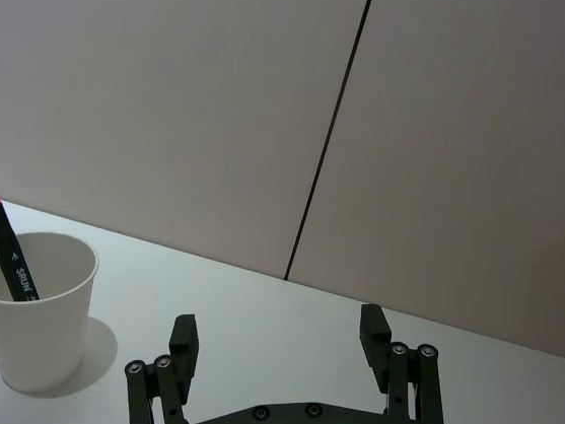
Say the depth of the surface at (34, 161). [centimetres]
50.1
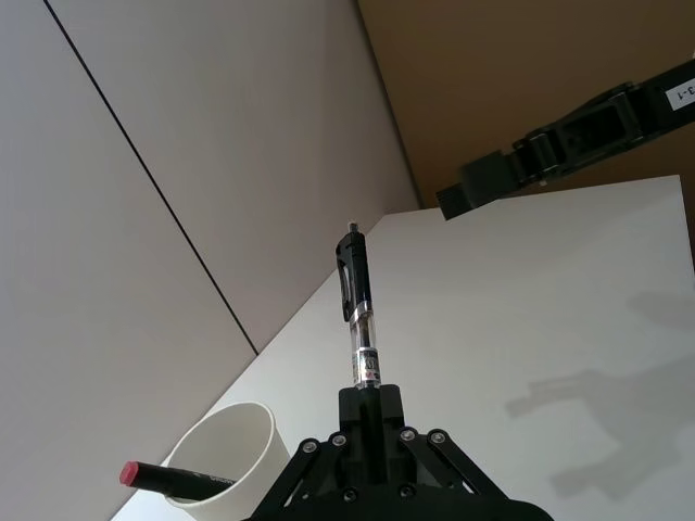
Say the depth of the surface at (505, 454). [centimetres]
34.5
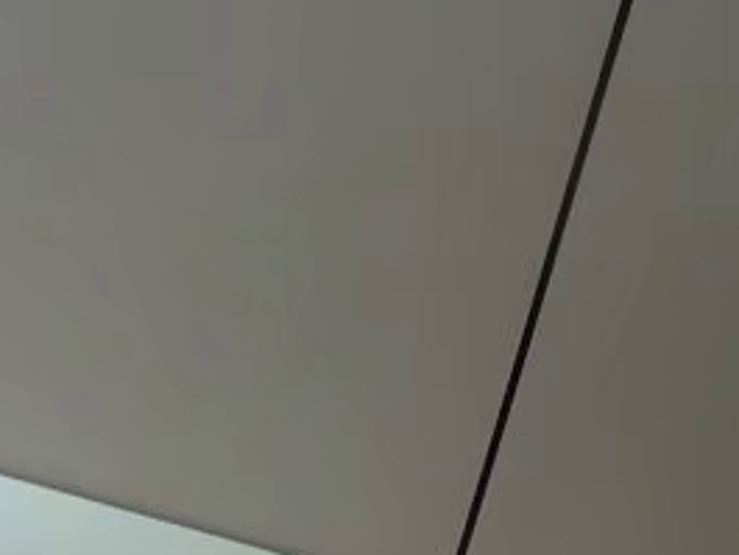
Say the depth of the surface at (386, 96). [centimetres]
43.4
